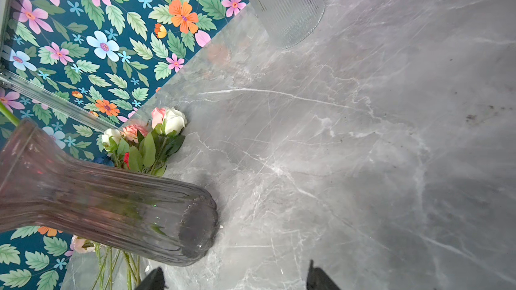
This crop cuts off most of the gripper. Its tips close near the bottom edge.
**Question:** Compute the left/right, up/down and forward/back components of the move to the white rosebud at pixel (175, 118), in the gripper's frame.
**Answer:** left by 11.8 cm, down by 3.2 cm, forward by 35.6 cm

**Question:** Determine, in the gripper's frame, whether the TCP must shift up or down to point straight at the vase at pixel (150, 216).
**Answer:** down

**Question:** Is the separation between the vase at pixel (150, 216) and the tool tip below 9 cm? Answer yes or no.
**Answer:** no

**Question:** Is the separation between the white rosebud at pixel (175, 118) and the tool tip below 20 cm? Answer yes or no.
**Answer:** no

